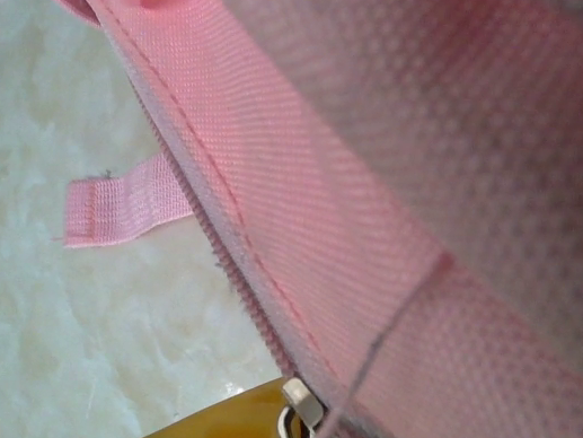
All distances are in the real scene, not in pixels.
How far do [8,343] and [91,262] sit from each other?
0.051 m

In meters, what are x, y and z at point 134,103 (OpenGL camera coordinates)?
(-0.059, 0.044, -0.169)

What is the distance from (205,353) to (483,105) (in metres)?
0.108

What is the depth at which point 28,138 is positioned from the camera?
19.5cm

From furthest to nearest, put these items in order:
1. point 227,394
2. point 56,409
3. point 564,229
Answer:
point 56,409 > point 227,394 > point 564,229

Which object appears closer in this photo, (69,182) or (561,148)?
(561,148)

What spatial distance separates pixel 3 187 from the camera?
0.644ft

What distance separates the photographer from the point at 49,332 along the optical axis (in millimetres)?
166

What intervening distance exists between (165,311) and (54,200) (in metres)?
0.074

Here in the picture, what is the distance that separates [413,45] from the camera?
60 millimetres

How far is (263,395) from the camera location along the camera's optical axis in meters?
0.080

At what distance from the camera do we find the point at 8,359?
0.569 ft

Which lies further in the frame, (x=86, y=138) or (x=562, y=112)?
(x=86, y=138)

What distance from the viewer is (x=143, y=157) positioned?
16.1cm

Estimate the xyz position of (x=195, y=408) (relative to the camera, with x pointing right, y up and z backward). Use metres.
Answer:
(-0.029, -0.057, -0.132)

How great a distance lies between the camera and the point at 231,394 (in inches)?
5.01

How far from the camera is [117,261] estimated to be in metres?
0.157

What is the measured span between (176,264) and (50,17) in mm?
143

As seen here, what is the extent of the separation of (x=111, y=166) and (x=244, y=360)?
0.298 ft

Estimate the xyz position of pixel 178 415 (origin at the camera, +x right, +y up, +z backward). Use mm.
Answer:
(-34, -60, -134)

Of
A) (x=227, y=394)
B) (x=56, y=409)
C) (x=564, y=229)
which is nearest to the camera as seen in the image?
(x=564, y=229)

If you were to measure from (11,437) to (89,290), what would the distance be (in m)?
0.062

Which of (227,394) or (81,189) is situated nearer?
(227,394)
